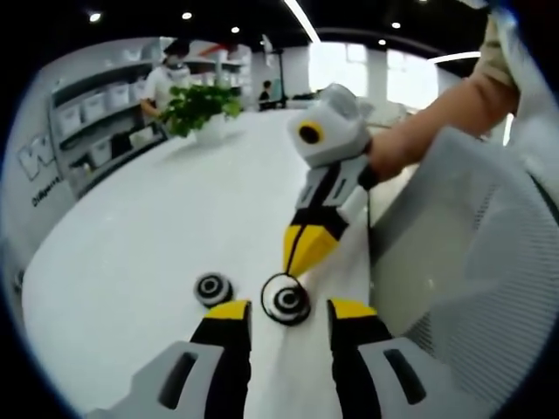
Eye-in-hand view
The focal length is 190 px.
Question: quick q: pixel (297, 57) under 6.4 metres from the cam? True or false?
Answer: True

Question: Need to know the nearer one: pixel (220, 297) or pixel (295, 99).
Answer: Pixel (220, 297)

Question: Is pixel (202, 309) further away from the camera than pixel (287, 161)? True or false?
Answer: False

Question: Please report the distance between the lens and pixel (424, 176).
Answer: ~0.181 metres

